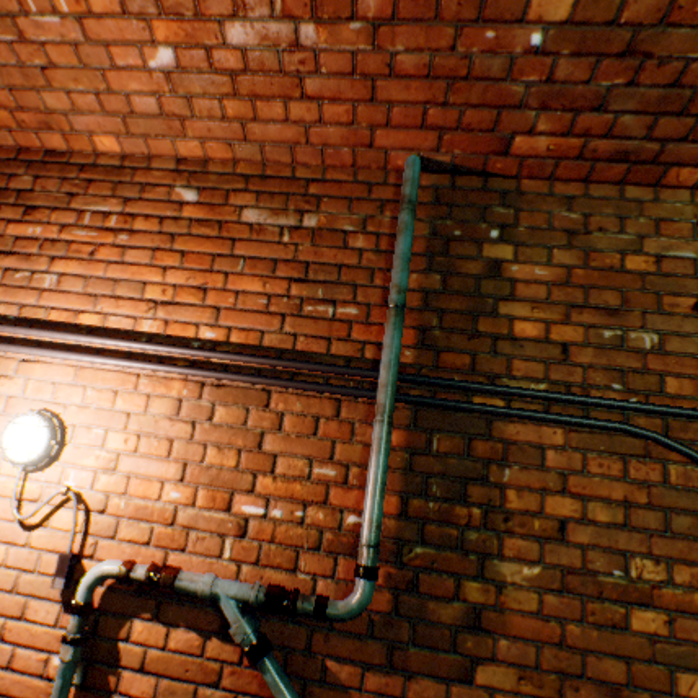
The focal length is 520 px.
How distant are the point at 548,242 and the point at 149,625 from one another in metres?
2.40

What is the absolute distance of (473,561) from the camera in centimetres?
209

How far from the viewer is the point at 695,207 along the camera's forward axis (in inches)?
98.1

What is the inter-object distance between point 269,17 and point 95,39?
81 centimetres

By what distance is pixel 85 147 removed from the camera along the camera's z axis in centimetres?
273

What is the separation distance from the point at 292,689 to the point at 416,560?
0.66m

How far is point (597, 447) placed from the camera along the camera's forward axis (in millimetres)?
2196

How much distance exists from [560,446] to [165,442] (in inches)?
66.3

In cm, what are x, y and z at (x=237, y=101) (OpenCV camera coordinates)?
(-52, -115, 239)

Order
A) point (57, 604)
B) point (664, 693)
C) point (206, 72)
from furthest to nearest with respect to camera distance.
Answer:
point (206, 72) → point (57, 604) → point (664, 693)

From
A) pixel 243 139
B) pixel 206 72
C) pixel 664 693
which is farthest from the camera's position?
pixel 243 139

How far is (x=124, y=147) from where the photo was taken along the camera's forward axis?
2698 mm

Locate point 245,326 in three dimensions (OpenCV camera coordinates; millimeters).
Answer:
(-493, -105, 2420)

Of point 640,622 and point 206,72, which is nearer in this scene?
point 640,622

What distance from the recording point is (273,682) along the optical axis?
190 centimetres

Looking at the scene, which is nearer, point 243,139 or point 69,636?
point 69,636

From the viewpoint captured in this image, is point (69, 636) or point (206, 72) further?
point (206, 72)

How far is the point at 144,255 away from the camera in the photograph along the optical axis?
256 cm

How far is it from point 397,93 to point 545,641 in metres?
2.27

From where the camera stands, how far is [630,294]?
2.38 m

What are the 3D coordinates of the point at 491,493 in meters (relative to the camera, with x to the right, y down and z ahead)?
(0.57, 0.58, 2.16)

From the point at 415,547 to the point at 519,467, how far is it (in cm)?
54

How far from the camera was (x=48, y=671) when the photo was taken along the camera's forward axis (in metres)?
2.02
